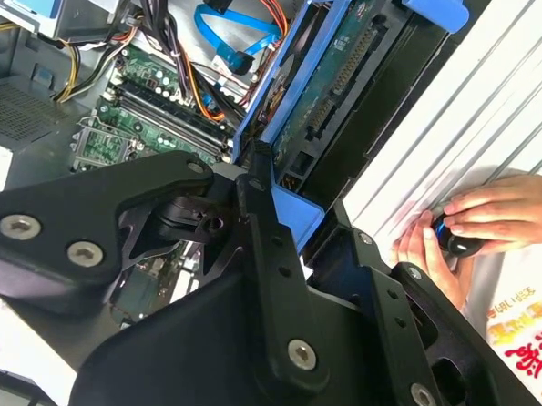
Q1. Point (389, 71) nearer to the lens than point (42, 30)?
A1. yep

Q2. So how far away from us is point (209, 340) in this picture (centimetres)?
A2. 6.5 centimetres

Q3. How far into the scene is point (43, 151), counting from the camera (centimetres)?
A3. 35.5 centimetres

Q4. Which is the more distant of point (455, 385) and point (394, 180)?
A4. point (394, 180)

